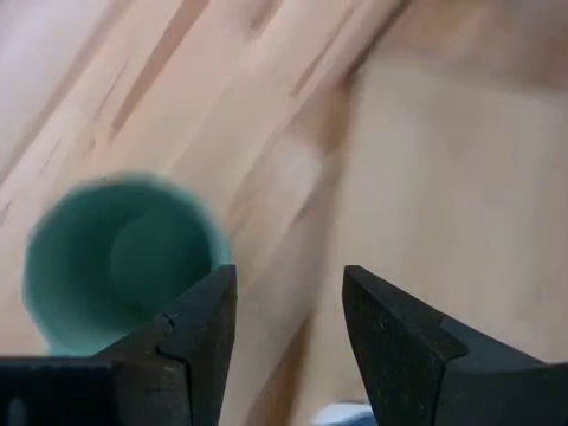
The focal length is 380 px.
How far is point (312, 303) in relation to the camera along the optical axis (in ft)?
0.893

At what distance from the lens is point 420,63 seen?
0.806 ft

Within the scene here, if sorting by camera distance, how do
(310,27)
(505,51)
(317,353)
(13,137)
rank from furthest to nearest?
(505,51), (310,27), (13,137), (317,353)

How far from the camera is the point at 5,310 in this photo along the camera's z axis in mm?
240

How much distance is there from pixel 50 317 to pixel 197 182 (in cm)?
13.2

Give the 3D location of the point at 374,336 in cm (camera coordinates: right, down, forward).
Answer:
(2.0, 2.7, 8.5)

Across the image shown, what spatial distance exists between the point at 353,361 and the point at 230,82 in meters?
0.203

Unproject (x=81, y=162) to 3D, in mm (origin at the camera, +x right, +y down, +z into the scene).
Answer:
(-139, -34, 253)

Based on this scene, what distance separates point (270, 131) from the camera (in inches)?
10.82

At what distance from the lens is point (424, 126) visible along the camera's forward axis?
0.800 ft

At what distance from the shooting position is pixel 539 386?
1.75 inches

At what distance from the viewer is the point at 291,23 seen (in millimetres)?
282

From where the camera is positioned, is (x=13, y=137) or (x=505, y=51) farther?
(x=505, y=51)

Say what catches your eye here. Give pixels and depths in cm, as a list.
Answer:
- teal-green mug [116, 266]: 24.4 cm

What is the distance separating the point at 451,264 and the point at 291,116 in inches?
5.71

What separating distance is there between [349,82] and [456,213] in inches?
4.74

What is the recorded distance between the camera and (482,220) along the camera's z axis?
24.6cm

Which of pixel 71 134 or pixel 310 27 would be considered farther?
pixel 310 27
